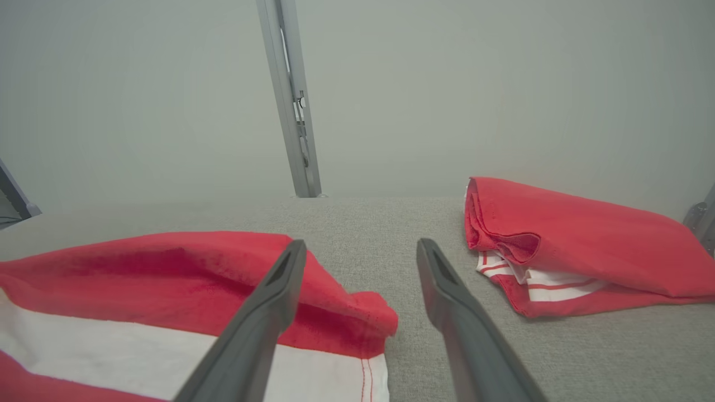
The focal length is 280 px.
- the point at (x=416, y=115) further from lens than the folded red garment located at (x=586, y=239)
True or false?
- true
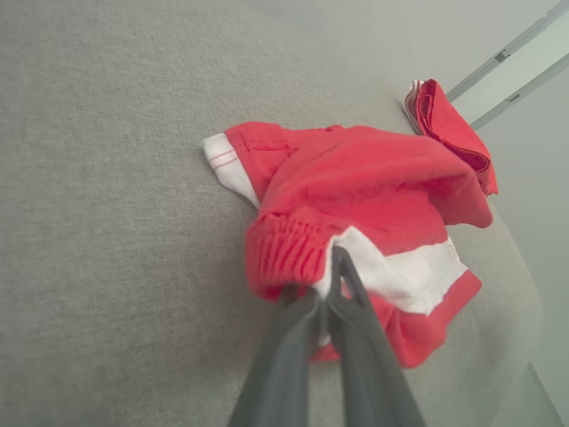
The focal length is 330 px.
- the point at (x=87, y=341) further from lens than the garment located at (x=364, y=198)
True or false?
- false
